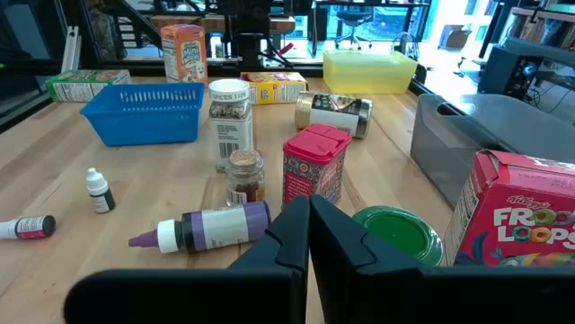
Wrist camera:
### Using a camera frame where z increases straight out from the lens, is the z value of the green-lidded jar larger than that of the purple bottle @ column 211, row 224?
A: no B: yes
A: no

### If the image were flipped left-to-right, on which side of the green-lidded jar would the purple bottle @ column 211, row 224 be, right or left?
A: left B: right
B: right

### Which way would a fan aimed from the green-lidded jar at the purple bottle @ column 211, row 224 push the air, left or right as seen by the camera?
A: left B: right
A: left

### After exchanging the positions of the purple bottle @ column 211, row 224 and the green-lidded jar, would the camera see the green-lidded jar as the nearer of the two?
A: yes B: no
B: no

